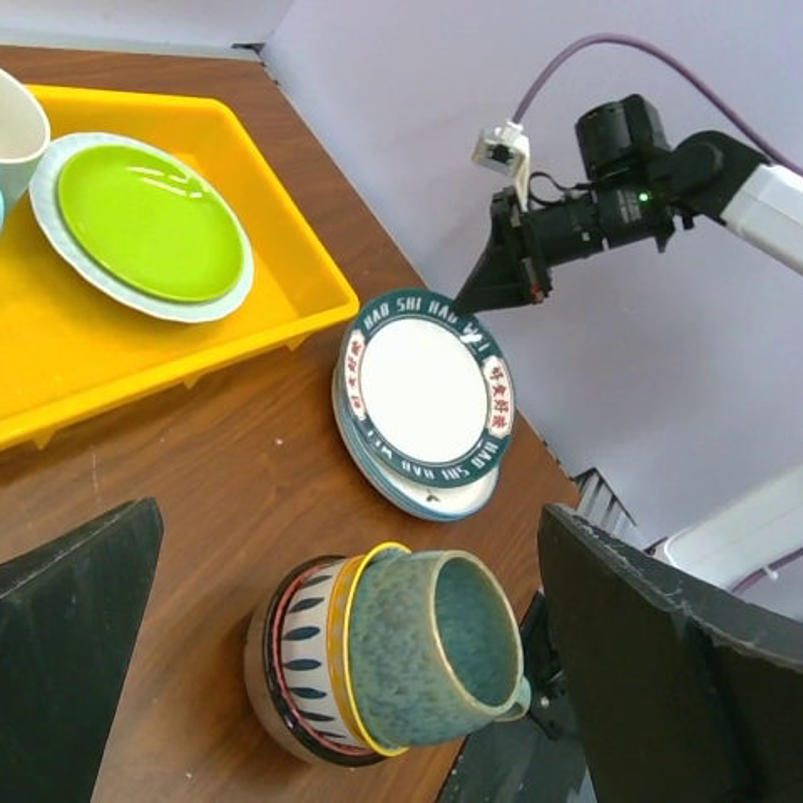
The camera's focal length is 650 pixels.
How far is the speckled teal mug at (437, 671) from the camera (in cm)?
34.0
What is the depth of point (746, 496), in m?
0.530
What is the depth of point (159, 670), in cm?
39.7
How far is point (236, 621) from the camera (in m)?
0.446
